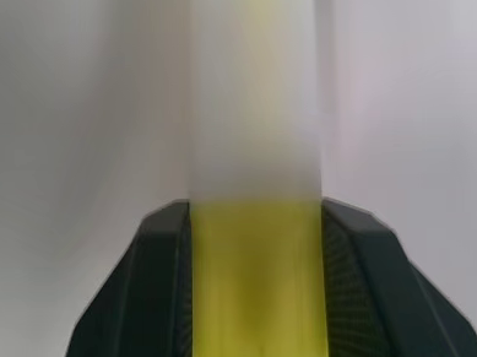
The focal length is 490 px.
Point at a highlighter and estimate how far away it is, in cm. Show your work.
Location: (254, 120)
Endpoints: (191, 137), (315, 135)
Size in the image = sqrt((315 - 191)**2 + (137 - 135)**2) = 124 px
Real size ~ 2.3 cm
Depth = focal length * real size / size in the image = 490 * 2.3 / 124 = 9.1 cm
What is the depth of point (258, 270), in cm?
8.5
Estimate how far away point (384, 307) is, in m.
0.063
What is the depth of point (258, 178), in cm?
8.7
